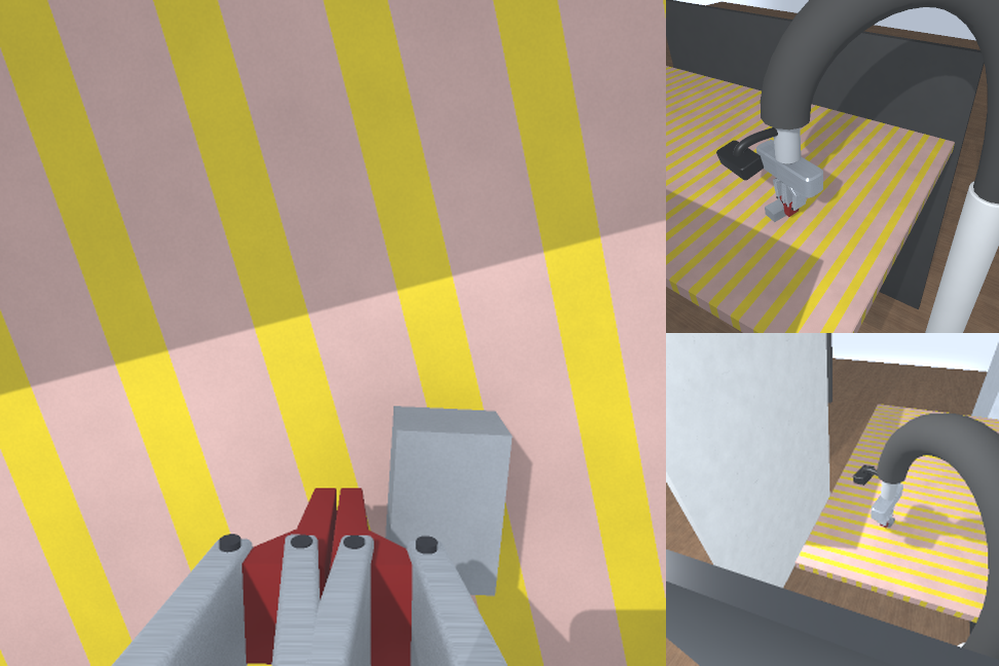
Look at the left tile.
Query: Which is closer to where the photo was taken from, the point at <612, 630> or the block at pixel <451, 487>?
Result: block at pixel <451, 487>
Query: How far does the point at <570, 389> lie from the point of view of this shot? Use inches.
Result: 6.1
Query: Which one is more in the foreground, the point at <270, 167> or the point at <12, 541>?
Result: point at <270, 167>
Query: Report the depth value at the point at <320, 159>. Use inches.
Result: 5.8
Query: How far does the camera sit from the point at <181, 206>? Use inches.
Result: 6.0
